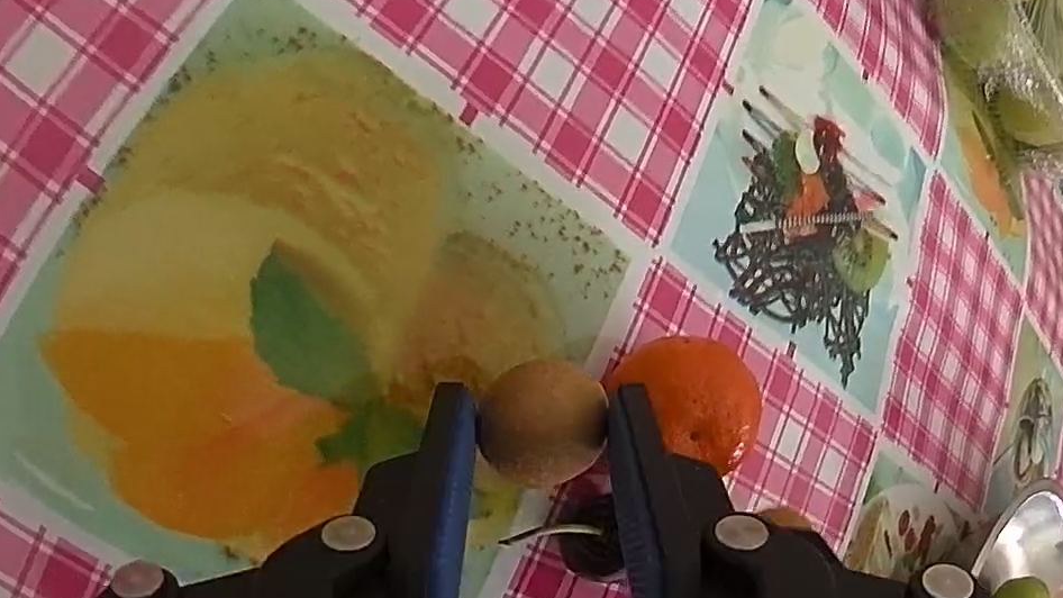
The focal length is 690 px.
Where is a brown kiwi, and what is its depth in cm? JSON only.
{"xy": [544, 425], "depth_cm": 12.6}
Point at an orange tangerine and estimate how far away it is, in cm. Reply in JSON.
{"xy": [696, 400], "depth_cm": 14.3}
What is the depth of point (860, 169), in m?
0.24
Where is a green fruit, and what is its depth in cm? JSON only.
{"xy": [1027, 597], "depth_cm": 24.6}
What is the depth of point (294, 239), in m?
0.13
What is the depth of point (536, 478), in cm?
12.8
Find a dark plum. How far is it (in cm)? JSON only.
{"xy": [591, 541], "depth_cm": 14.1}
